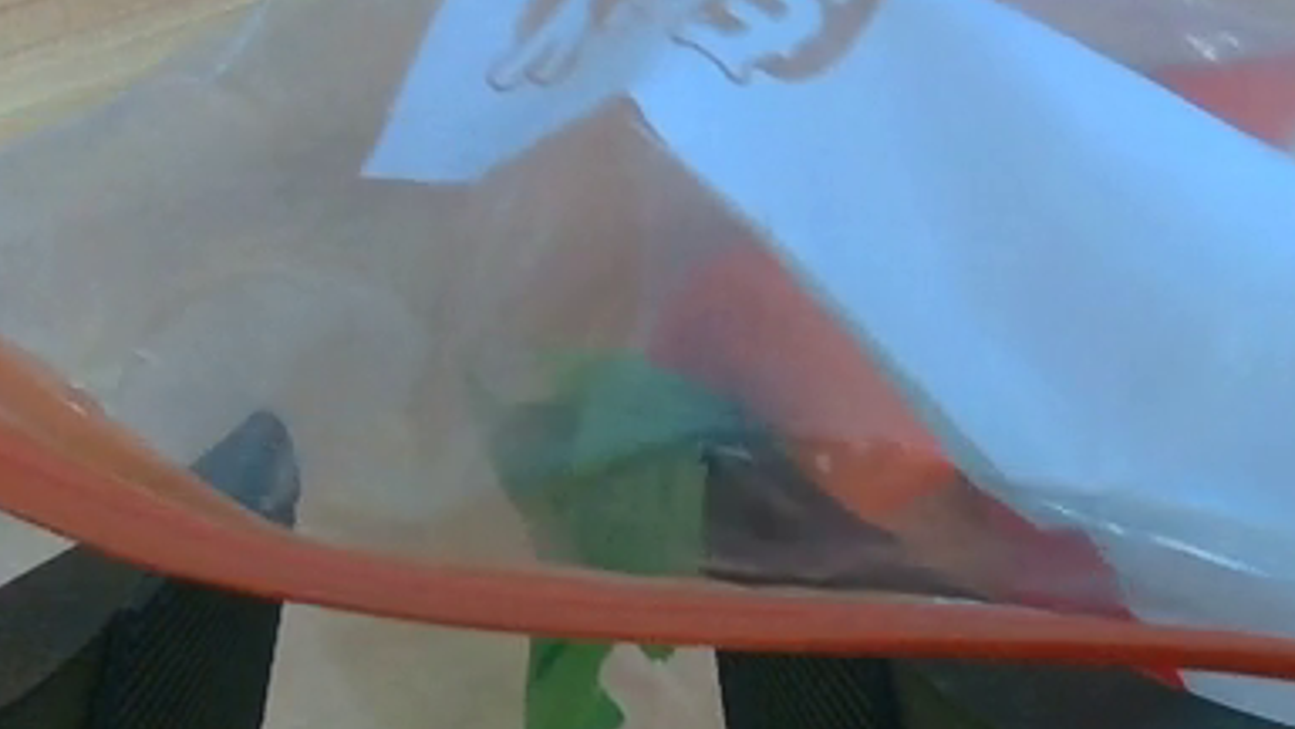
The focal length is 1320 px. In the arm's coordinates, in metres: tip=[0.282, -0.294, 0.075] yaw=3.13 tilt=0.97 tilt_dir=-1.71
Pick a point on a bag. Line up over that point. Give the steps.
Bag: at (574, 177)
Where the gripper would land: (436, 456)
Error right in the picture ≈ 0.022 m
Error up in the picture ≈ 0.043 m
Picture right, in the arm's axes = (cos(yaw), sin(yaw)) = (cos(3.13), sin(3.13)) = (-1.000, 0.012)
Picture up, in the arm's axes = (-sin(yaw), cos(yaw)) = (-0.012, -1.000)
Move = error right × picture right + error up × picture up = 0.022 × (-1.000, 0.012) + 0.043 × (-0.012, -1.000) = (-0.023, -0.043) m
Target = tip + move = (0.282, -0.294) + (-0.023, -0.043) = (0.259, -0.337) m
Length of the move = √((-0.023)² + (-0.043)²) = 0.049 m
Already lined up (within 0.02 m)? 0.049 ≥ 0.02, so no
